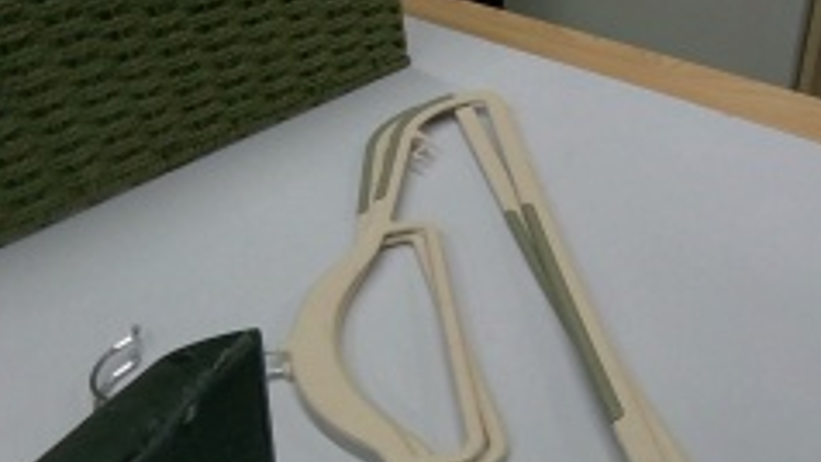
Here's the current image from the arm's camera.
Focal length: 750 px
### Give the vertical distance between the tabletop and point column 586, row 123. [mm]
Relative to the tabletop, the height of point column 586, row 123 is 0 millimetres.

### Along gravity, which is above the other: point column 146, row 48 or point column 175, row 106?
Of point column 146, row 48 and point column 175, row 106, point column 146, row 48 is higher.

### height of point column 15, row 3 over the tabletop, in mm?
Relative to the tabletop, the height of point column 15, row 3 is 109 millimetres.

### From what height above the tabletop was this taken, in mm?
The camera is 219 millimetres above the tabletop.

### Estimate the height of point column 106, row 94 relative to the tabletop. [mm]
Relative to the tabletop, the height of point column 106, row 94 is 55 millimetres.

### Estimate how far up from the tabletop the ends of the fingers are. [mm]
To bring its tips level with the tabletop, the hand must descend 139 millimetres.

